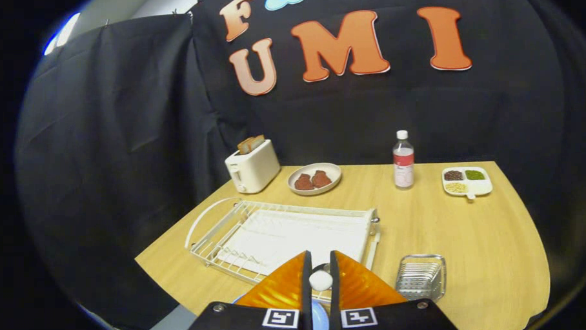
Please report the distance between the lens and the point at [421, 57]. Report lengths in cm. 53
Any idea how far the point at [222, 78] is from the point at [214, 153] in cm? 46
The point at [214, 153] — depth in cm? 110
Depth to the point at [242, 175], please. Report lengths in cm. 75
